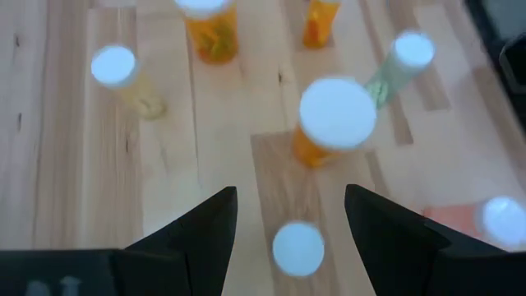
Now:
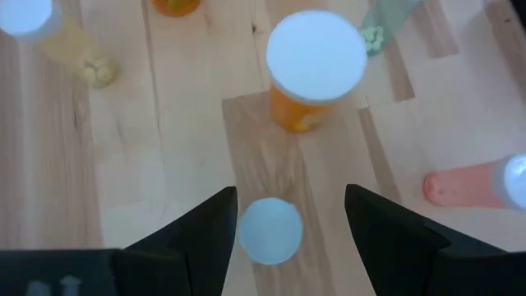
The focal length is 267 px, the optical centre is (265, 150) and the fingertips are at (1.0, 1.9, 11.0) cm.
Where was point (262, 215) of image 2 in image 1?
[289, 238]
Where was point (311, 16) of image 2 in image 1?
[333, 82]
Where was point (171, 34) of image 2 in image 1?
[211, 79]
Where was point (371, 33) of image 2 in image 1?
[377, 88]
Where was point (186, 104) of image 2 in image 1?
[220, 138]
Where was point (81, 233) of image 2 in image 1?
[127, 238]
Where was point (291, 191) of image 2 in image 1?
[308, 217]
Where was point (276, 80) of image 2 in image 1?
[304, 127]
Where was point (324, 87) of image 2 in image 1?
[342, 136]
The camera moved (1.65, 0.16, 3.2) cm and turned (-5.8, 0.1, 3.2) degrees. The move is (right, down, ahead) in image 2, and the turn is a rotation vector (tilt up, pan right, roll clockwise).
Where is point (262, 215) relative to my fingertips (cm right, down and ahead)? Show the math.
In image 1: (289, 238)
Lens distortion: small
Without the rotation = (289, 238) rotated by (5.8, -0.1, -3.2) degrees = (292, 208)
Shift in x = 292 - 262 = 30 px
Pixels from centre = 292 - 265 = 27 px
Depth = (focal length * move right - pixels from centre * move ahead) / shift = (267 * 1.65 - 27 * 3.2) / 30 = (440.55 - 86.4) / 30 = 354.15 / 30 = 11.8 cm
Right of the camera = (x - centre x) * depth / focal length = (262 - 265) * 11.8 / 267 = -0.1 cm
Down from the camera = (y - centre y) * depth / focal length = (215 - 150) * 11.8 / 267 = 2.9 cm
From the fingertips = (right, down, depth) - fingertips = (-0.1, 2.9, 11.8) - (1.0, 1.9, 11.0) = (-1.1, 1.0, 0.8) cm
Between the fingers? maybe
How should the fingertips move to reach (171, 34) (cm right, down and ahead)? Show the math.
In image 1: (211, 79)
Lens distortion: small
Without the rotation = (211, 79) rotated by (5.8, -0.1, -3.2) degrees = (204, 52)
Shift in x = 204 - 171 = 33 px
Pixels from centre = 204 - 265 = -61 px
Depth = (focal length * move right - pixels from centre * move ahead) / shift = (267 * 1.65 - (-61) * 3.2) / 33 = (440.55 - (-195.2)) / 33 = 635.75 / 33 = 19.3 cm
Right of the camera = (x - centre x) * depth / focal length = (171 - 265) * 19.3 / 267 = -6.8 cm
Down from the camera = (y - centre y) * depth / focal length = (34 - 150) * 19.3 / 267 = -8.4 cm
From the fingertips = (right, down, depth) - fingertips = (-6.8, -8.4, 19.3) - (1.0, 1.9, 11.0) = (-7.8, -10.3, 8.3) cm
Between the fingers? no
